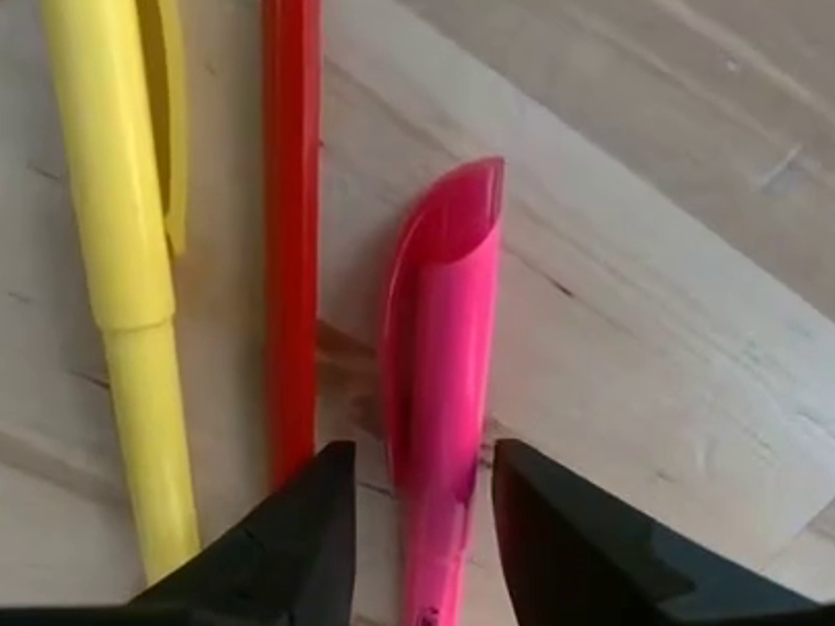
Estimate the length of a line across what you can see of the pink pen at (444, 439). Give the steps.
True size ≈ 1.5 cm
Edges: (387, 434), (480, 443)
Size in pixels = √((480 - 387)² + (443 - 434)²) = 93 px
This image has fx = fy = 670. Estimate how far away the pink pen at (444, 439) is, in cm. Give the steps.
Distance from the camera = focal length × true size / size in pixels = 670 × 1.5 / 93 = 10.8 cm
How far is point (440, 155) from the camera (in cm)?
9.6
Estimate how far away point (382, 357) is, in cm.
10.5
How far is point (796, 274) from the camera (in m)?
0.106
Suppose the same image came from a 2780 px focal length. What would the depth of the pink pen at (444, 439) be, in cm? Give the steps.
Distance from the camera = focal length × true size / size in pixels = 2780 × 1.5 / 93 = 44.8 cm
